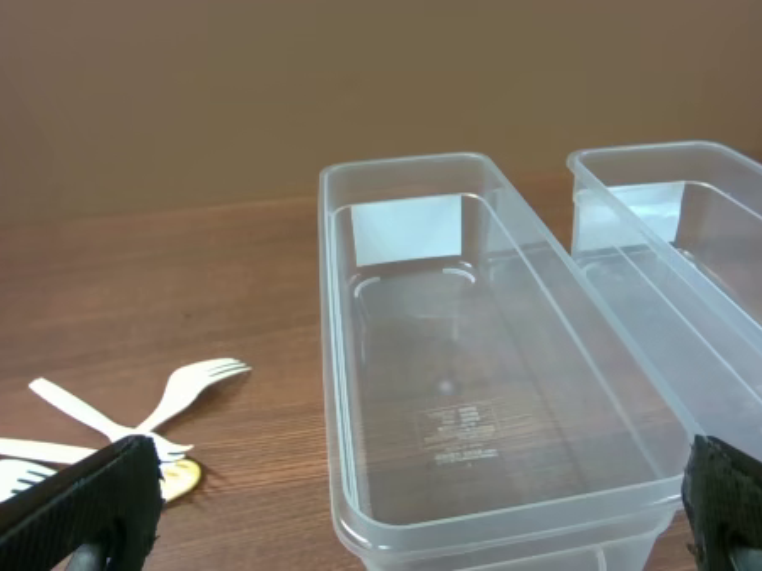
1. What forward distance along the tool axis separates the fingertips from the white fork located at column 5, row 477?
I'd say 5 inches.
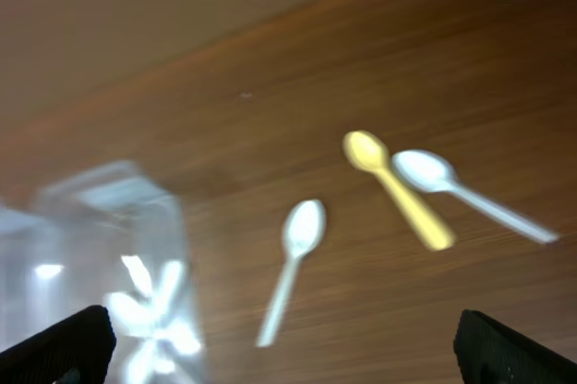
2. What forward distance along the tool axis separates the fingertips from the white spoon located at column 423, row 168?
I'd say 12 inches.
